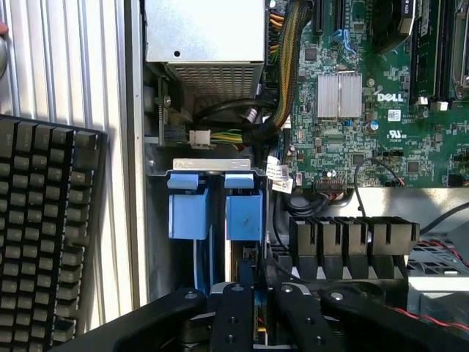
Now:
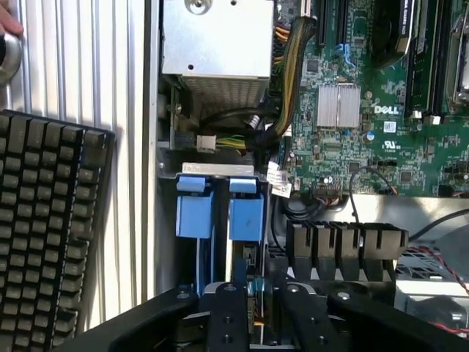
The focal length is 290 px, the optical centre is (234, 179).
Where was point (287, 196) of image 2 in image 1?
[289, 191]
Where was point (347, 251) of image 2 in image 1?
[355, 248]
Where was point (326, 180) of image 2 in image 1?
[329, 174]
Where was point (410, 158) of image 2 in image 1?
[417, 147]
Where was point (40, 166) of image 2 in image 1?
[30, 171]
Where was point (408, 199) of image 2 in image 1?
[417, 190]
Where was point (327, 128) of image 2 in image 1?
[329, 119]
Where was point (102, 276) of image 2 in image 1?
[101, 282]
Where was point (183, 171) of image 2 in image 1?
[174, 168]
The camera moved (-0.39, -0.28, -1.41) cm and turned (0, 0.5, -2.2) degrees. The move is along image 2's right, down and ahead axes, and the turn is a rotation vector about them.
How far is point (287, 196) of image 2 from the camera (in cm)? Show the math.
Match in image 1: (289, 191)
Lens distortion: small
Without the rotation = (289, 191) rotated by (0, -0.5, 2.2) degrees = (286, 193)
Shift in y = 193 - 196 = -3 px, too small to triangulate
Depth by eye ~ 26.3 cm
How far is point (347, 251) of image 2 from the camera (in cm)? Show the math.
Match in image 1: (355, 248)
Lens distortion: small
Without the rotation = (355, 248) rotated by (0, -0.5, 2.2) degrees = (349, 252)
Shift in x = 349 - 347 = 2 px, too small to triangulate
Depth by eye ~ 24.8 cm
